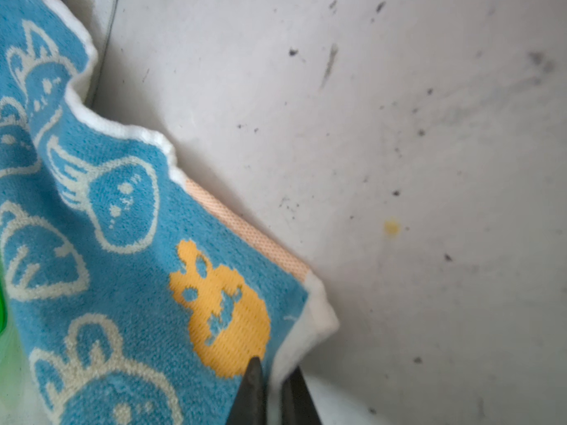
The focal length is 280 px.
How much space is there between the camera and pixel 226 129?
0.108 metres

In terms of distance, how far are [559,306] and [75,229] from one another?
18.9 centimetres

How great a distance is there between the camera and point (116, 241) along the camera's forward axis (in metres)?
0.137

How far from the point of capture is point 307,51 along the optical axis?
0.089 meters

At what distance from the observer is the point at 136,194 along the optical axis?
5.13 inches

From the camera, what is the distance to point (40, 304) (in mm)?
123

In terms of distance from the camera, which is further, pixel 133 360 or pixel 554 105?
pixel 133 360

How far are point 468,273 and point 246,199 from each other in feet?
0.238

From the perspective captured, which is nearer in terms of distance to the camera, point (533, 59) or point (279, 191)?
point (533, 59)

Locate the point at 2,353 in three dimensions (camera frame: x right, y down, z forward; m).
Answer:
(-0.322, 0.151, 0.302)

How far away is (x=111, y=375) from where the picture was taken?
0.115 m

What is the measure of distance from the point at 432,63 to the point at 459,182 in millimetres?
30

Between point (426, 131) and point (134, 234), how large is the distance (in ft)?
0.426

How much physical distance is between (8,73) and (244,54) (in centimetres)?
16.3

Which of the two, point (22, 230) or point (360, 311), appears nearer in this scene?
point (360, 311)

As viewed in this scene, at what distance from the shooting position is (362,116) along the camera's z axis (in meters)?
0.083

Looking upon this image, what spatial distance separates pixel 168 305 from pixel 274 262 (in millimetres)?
60

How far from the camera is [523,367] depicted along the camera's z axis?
69mm

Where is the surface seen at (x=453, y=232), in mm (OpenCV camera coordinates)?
(44, 5, 74)

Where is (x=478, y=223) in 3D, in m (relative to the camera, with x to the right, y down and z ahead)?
(0.048, 0.003, 0.071)

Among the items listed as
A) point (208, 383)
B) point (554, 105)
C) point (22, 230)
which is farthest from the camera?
point (22, 230)

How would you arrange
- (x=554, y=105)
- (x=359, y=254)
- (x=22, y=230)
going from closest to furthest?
(x=554, y=105)
(x=359, y=254)
(x=22, y=230)

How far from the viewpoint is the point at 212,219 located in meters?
0.110
